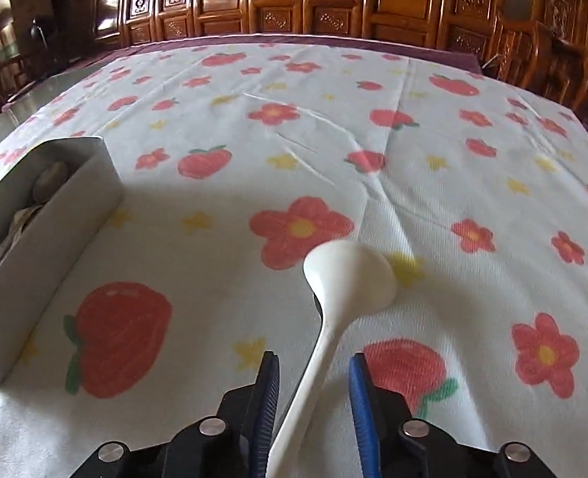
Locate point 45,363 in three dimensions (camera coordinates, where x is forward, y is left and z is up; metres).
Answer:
(0.164, 0.164, -0.073)

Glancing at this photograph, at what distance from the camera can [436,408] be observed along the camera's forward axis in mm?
141

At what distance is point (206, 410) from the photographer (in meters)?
0.148

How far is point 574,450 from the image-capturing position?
109mm

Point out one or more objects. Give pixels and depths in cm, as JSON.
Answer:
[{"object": "white spoon", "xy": [348, 272], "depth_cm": 17.4}, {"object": "table", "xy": [425, 158], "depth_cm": 28.7}]

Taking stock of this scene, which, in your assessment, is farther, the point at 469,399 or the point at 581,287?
the point at 581,287

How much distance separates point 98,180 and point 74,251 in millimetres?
57

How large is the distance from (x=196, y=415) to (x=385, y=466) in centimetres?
11.7

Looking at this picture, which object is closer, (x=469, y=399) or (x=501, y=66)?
(x=469, y=399)

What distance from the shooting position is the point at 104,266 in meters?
0.216

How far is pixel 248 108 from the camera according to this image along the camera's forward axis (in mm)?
368

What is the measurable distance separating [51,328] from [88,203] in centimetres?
9.7

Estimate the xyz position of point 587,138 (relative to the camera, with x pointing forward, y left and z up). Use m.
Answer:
(0.363, -0.453, 0.180)

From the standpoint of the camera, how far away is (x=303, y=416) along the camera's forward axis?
0.457ft

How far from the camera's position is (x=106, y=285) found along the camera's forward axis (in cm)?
20.5

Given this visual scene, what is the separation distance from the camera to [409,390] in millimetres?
149

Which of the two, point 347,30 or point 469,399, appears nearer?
point 469,399

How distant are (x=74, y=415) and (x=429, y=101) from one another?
467mm
